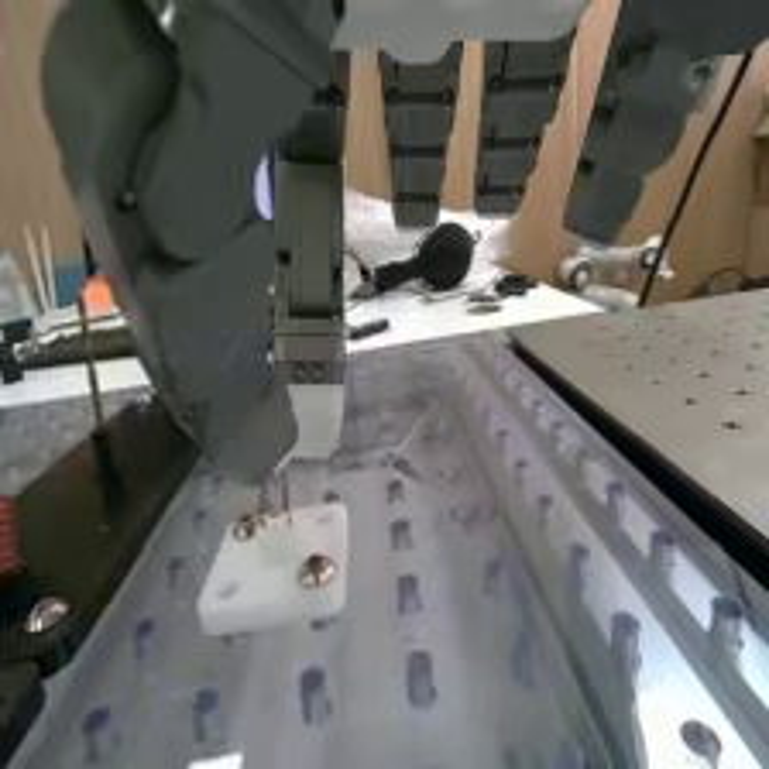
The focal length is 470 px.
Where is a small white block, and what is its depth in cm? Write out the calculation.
Pixel: (252, 581)
Opposite edges: (203, 585), (344, 556)
Span in the image = √((344 - 203)² + (585 - 556)²) = 144 px
Physical span ≈ 4.0 cm
Distance = focal length × physical span / span in the image = 470 × 4.0 / 144 = 13.1 cm
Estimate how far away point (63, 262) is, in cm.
259.5
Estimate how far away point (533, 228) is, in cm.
249.0
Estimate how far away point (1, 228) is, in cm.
255.4
